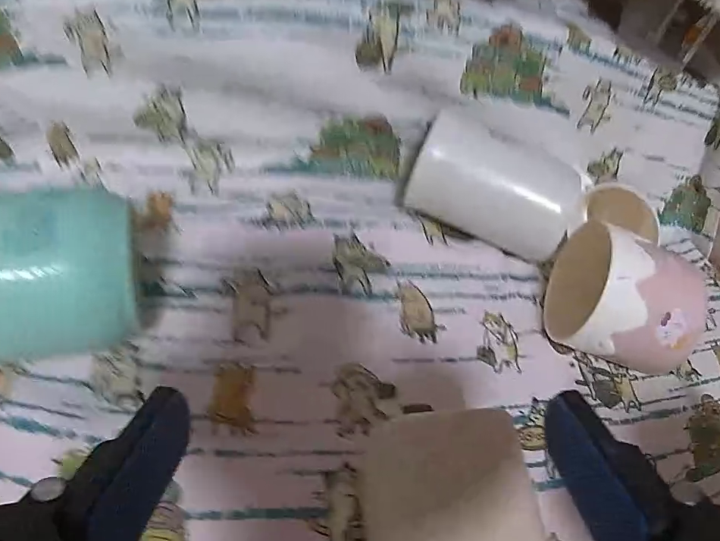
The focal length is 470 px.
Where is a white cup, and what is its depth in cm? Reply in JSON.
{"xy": [488, 193], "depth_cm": 30.4}
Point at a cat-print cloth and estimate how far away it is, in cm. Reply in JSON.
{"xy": [276, 333], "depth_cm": 26.4}
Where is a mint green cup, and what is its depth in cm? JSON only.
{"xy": [45, 276], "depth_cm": 17.2}
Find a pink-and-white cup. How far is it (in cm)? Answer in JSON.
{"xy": [624, 299], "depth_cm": 23.6}
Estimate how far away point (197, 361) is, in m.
0.24
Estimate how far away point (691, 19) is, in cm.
27.9
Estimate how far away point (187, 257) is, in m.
0.29
